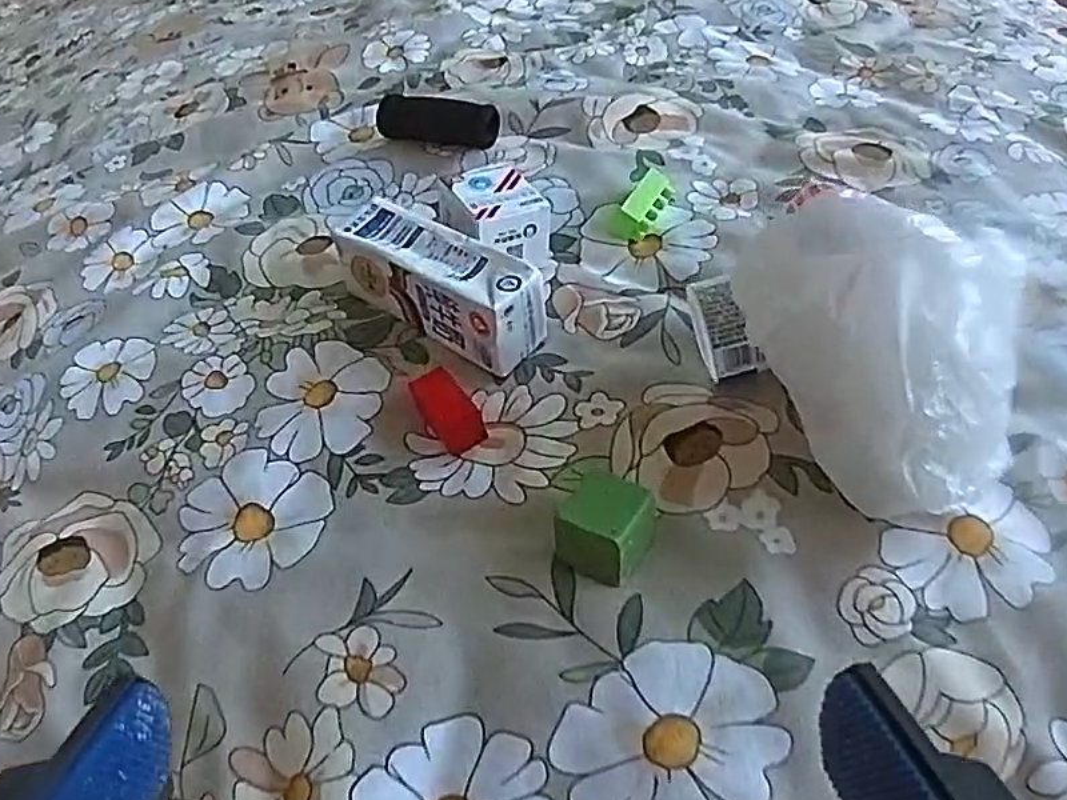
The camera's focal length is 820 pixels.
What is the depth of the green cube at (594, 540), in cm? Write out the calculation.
Real size ≈ 4.2 cm
Opposite edges: (580, 575), (621, 478)
Size in pixels = √((621 - 580)² + (575 - 478)²) = 105 px
Distance = focal length · real size / size in pixels = 820 · 4.2 / 105 = 32.8 cm
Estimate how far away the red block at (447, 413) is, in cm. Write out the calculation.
Real size ≈ 4.6 cm
Opposite edges: (421, 370), (470, 451)
Size in pixels = √((470 - 421)² + (451 - 370)²) = 95 px
Distance = focal length · real size / size in pixels = 820 · 4.6 / 95 = 39.7 cm
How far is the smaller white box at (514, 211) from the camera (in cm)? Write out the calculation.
Real size ≈ 6.2 cm
Opposite edges: (449, 186), (552, 226)
Size in pixels = √((552 - 449)² + (226 - 186)²) = 110 px
Distance = focal length · real size / size in pixels = 820 · 6.2 / 110 = 46.2 cm
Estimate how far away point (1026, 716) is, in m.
0.249
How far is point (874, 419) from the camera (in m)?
0.287
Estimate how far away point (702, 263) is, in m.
0.444
